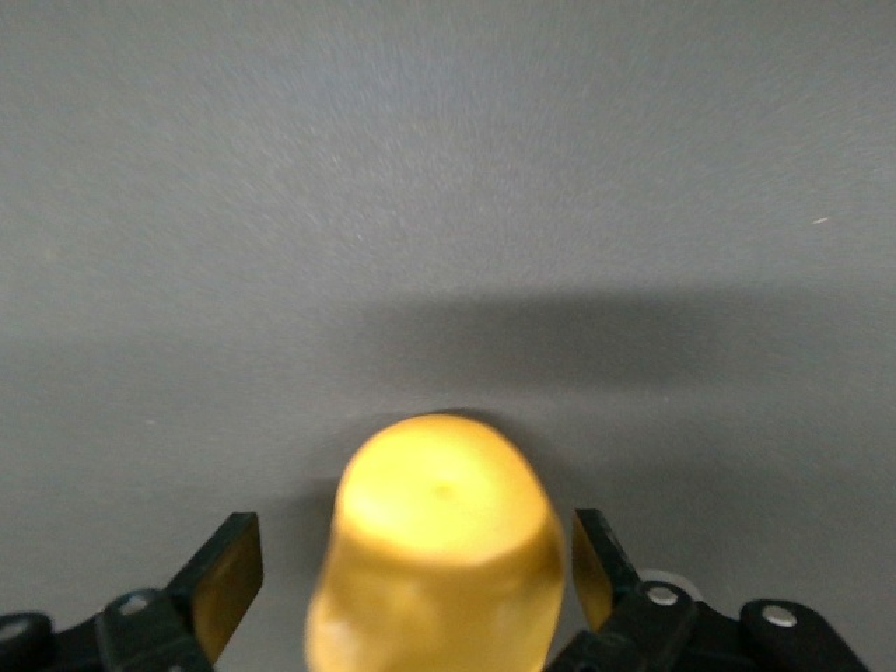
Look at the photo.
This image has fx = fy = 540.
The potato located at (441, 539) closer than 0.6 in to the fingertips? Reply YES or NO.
NO
